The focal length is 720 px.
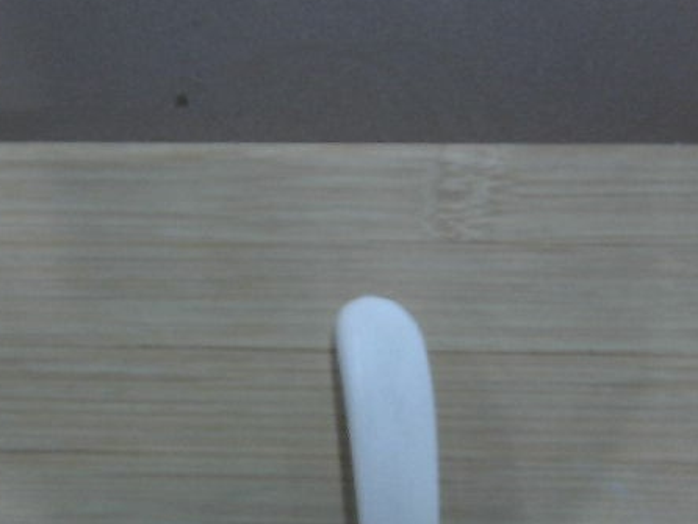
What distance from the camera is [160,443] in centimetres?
15.1

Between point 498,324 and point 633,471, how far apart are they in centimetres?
4.2

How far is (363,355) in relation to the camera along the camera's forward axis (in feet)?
0.479

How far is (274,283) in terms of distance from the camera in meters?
0.147

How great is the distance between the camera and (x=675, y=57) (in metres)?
0.157

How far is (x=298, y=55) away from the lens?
0.514 ft

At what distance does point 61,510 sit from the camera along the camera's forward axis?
15.2cm

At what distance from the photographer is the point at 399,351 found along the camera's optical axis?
147 mm

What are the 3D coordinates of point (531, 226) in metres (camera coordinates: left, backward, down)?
(-0.037, -0.146, -0.007)

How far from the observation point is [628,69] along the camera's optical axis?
157 mm

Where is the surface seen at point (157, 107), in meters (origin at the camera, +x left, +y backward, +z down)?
(0.042, -0.157, -0.034)

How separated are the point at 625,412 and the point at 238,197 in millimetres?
91

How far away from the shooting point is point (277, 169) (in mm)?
145

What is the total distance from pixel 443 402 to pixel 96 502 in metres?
0.076

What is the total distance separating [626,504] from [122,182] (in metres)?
0.124

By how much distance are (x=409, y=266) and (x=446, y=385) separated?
2.6cm

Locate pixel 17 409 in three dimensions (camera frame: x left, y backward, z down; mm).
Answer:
(69, -150, 31)

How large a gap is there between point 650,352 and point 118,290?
0.109 metres
